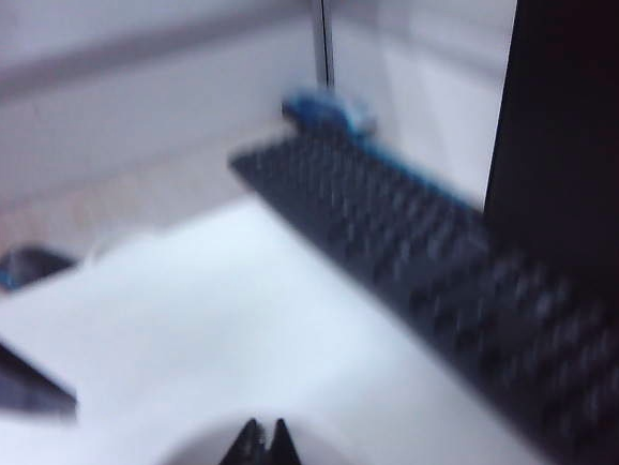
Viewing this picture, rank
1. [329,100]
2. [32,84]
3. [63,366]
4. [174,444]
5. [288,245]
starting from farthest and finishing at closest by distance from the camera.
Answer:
[329,100], [32,84], [288,245], [63,366], [174,444]

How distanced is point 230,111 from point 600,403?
56.4cm

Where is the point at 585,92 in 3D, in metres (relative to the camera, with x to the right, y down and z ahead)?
(0.118, -0.060, 0.210)

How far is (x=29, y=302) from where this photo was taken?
1.336 ft

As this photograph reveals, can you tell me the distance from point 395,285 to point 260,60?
44.4cm

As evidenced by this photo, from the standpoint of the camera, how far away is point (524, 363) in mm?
286

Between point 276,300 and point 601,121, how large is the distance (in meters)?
0.252

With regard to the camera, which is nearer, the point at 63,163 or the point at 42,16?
the point at 42,16

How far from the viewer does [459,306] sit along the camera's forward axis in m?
0.325

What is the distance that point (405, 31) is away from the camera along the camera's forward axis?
22.20 inches

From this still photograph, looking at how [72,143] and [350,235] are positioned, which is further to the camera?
[72,143]

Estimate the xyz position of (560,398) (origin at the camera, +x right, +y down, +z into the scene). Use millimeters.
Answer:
(138, 91, 267)

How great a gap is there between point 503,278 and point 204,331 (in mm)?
221

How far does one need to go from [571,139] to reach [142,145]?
541 millimetres

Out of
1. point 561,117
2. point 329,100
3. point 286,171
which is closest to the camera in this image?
point 561,117

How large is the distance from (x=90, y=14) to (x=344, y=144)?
1.038 feet

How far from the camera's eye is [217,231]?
0.461 m

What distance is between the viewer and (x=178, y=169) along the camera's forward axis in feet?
2.081

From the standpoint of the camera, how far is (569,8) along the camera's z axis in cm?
20.2

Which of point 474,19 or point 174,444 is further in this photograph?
point 474,19

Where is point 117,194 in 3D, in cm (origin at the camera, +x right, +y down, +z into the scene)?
(-23.5, -4.6, 59.8)

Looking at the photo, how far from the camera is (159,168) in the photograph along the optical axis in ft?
2.101

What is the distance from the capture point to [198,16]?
605 mm
